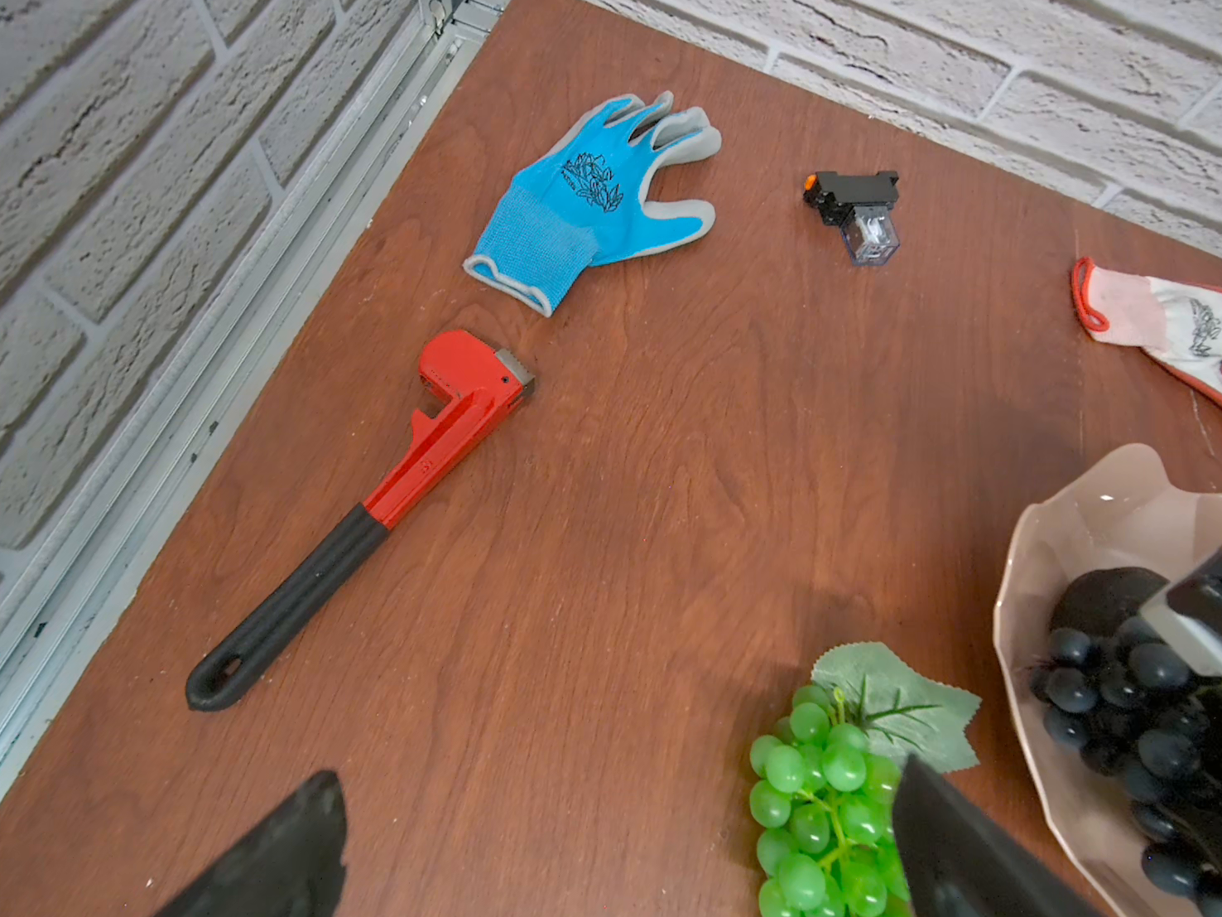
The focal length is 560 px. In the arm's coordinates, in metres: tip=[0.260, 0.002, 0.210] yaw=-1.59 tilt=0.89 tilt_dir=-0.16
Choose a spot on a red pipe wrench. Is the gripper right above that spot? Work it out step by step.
Red pipe wrench: pixel (435, 447)
Where the gripper would land: (558, 745)
Gap right in the image: about -0.075 m
Gap up in the image: about 0.141 m
Image right, in the arm's axes = (cos(yaw), sin(yaw)) = (cos(-1.59), sin(-1.59)) = (-0.019, -1.000)
Image up, in the arm's axes = (-sin(yaw), cos(yaw)) = (1.000, -0.019)
Move = gap right * image right + gap up * image up = -0.075 * (-0.019, -1.000) + 0.141 * (1.000, -0.019) = (0.142, 0.072) m
New position = tip + move = (0.260, 0.002) + (0.142, 0.072) = (0.402, 0.074) m
Distance to move = sqrt(0.142^2 + 0.072^2) = 0.159 m
Lined up (within 0.02 m)? 0.159 >= 0.02, so no
